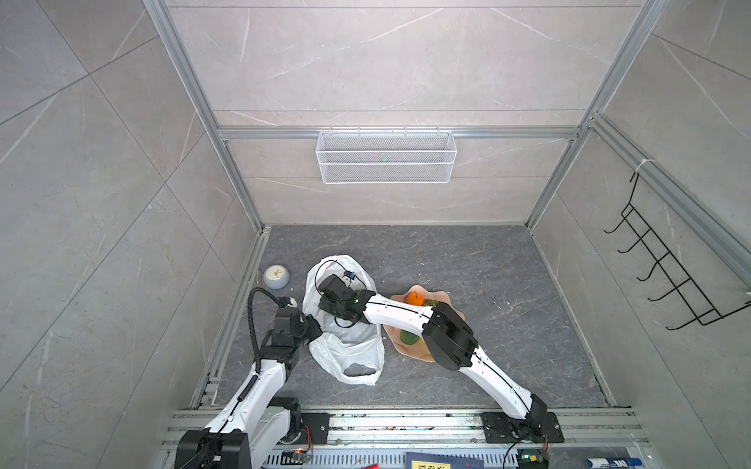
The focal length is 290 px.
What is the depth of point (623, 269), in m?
0.81
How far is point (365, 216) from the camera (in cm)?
123.5
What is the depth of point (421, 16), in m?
0.71
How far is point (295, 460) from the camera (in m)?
0.72
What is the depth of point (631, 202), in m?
0.77
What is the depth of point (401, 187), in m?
1.13
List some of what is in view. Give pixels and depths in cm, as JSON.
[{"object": "white wire mesh basket", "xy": [423, 161], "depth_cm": 95.1}, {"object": "small white round clock", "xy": [276, 276], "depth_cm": 100.9}, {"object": "black wire hook rack", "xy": [704, 311], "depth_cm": 59.9}, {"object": "blue yellow box", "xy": [413, 460], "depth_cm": 69.1}, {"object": "green circuit board", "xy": [527, 458], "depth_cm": 72.0}]
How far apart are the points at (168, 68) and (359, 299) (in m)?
0.79
